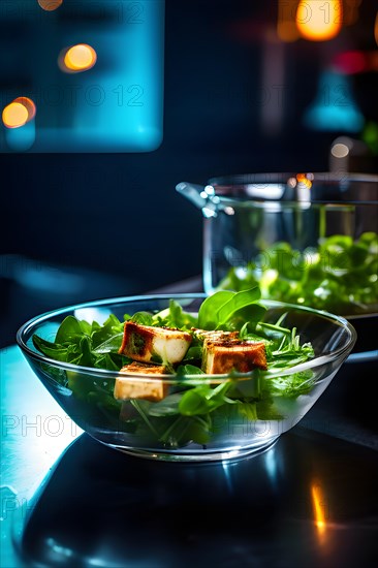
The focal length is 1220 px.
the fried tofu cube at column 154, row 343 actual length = 37 millimeters
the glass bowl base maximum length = 96 millimeters
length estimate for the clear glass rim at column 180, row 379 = 182 millimeters
